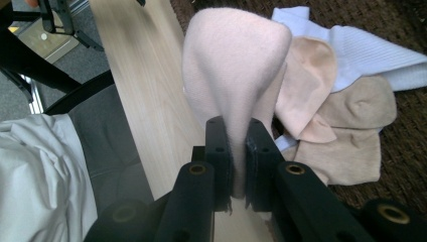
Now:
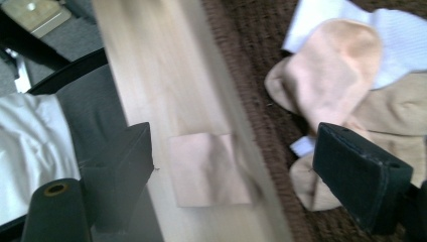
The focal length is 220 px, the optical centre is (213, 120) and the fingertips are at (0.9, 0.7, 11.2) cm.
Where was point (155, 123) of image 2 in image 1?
[155, 132]
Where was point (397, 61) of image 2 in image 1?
[351, 67]
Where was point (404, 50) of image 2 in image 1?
[356, 59]
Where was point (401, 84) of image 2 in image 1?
[355, 86]
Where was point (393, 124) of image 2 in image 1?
[350, 120]
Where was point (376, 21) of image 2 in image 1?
[333, 36]
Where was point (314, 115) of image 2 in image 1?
[285, 116]
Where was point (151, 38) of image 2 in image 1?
[149, 60]
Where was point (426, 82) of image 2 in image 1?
[373, 83]
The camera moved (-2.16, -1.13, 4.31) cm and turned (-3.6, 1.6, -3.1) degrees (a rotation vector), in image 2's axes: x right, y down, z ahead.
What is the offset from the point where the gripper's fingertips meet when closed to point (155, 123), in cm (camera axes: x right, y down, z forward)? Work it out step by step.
Same point in image 1: (155, 132)
Lens distortion: small
With the camera's turn undone = (155, 132) rotated by (3.6, -1.6, 3.1) degrees = (148, 115)
Disparity in y = 115 − 123 = -8 px, too small to triangulate
Estimated depth ≈ 29.1 cm
Right of the camera = (x − centre x) × depth ÷ focal length = (155 − 213) × 29.1 ÷ 220 = -7.7 cm
Down from the camera = (y − centre y) × depth ÷ focal length = (123 − 120) × 29.1 ÷ 220 = 0.4 cm
Offset = (right, down, depth) − fingertips = (-7.7, 0.4, 29.1) − (0.9, 0.7, 11.2) = (-8.6, -0.3, 17.9) cm
If I closed now, would that point be between the fingertips? no
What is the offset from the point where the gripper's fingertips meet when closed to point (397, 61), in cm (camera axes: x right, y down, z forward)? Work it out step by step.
Same point in image 1: (351, 67)
Lens distortion: small
With the camera's turn undone = (351, 67) rotated by (3.6, -1.6, 3.1) degrees = (348, 61)
Disparity in x = 348 − 397 = -49 px
Pixels from centre = 348 − 213 = 135 px
Depth = (focal length × move right − pixels from centre × move ahead) ÷ disparity = (220 × (-2.16) − 135 × 4.31) ÷ (-49) = (-475.2 − 581.85) ÷ (-49) = -1057.05 ÷ (-49) = 21.6 cm
Right of the camera ≈ 18.3 cm
Down from the camera ≈ -5.9 cm
Offset = (right, down, depth) − fingertips = (18.3, -5.9, 21.6) − (0.9, 0.7, 11.2) = (17.4, -6.6, 10.4) cm
If I closed now, would that point be between the fingertips? no
